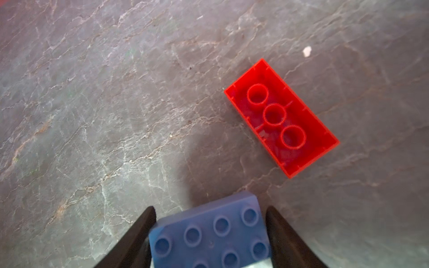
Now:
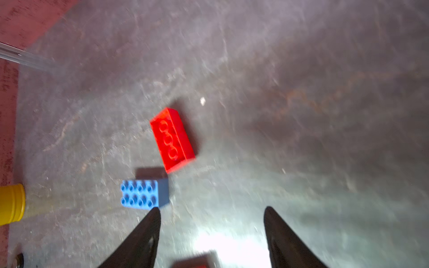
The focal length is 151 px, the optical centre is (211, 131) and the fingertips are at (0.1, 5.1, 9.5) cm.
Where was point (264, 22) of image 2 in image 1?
out of view
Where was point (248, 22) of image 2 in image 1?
out of view
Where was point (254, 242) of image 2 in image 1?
out of view
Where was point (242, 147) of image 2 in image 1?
[419, 107]
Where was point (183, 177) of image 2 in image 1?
[294, 186]
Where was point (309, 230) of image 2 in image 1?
out of view
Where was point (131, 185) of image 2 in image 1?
[192, 224]
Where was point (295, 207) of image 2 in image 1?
out of view
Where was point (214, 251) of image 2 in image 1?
out of view
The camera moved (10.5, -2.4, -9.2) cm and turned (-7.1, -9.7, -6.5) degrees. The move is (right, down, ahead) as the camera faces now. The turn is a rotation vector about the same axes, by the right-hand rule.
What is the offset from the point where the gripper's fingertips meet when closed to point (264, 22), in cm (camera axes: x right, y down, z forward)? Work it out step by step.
Same point in image 1: out of view, so can't triangulate
Depth ≈ 15.5 cm
Right of the camera ≈ 5.5 cm
Down from the camera ≈ -10.5 cm
Offset = (right, down, depth) - fingertips = (5.5, -10.5, 15.5) - (0.1, 5.1, 9.5) = (5.4, -15.6, 6.0) cm
Between the fingers? no
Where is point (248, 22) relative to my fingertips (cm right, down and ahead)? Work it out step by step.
Same point in image 1: out of view, so can't triangulate
Depth ≈ 16.2 cm
Right of the camera ≈ 3.9 cm
Down from the camera ≈ -10.9 cm
Offset = (right, down, depth) - fingertips = (3.9, -10.9, 16.2) - (0.1, 5.1, 9.5) = (3.8, -16.0, 6.7) cm
Between the fingers? no
